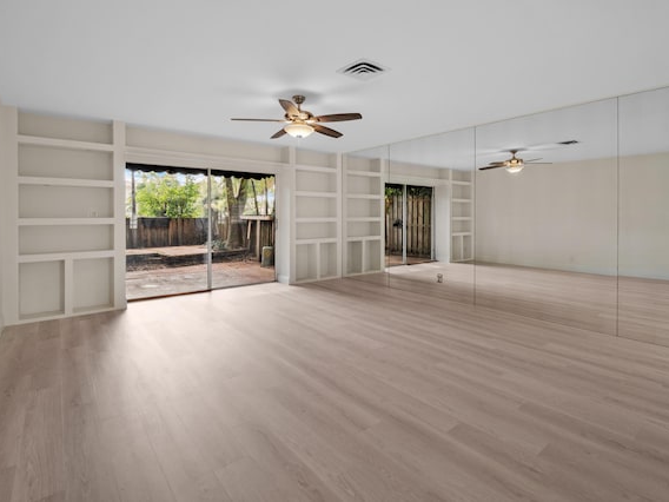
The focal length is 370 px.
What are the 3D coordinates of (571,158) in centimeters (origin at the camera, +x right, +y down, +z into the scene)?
(269, -105, 419)

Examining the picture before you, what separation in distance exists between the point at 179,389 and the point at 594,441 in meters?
2.55

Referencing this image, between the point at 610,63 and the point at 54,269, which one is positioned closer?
the point at 610,63

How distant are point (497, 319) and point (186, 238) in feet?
15.4

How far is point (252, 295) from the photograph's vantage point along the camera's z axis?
5872mm

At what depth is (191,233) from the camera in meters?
6.00

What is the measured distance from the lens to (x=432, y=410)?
2.31 metres

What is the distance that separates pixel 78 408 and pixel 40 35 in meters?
2.67

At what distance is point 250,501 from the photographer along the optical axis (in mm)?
1549

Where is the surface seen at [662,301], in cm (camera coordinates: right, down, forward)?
(322, 49, 364)

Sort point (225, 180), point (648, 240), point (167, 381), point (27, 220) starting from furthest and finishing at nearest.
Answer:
point (225, 180) → point (27, 220) → point (648, 240) → point (167, 381)

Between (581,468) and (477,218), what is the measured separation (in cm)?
371

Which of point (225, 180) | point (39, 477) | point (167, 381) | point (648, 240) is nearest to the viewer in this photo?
point (39, 477)

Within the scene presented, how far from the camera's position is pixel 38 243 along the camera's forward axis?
457 cm

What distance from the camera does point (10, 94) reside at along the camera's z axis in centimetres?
390

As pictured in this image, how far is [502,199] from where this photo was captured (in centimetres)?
479

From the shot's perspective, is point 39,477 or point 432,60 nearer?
point 39,477

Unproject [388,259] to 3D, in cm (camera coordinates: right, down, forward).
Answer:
(101, 17, 701)

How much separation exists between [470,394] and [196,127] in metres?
4.84

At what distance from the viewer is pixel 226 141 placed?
612 cm

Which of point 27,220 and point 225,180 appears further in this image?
point 225,180

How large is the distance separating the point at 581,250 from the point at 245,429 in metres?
3.98

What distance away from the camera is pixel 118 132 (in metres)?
4.91
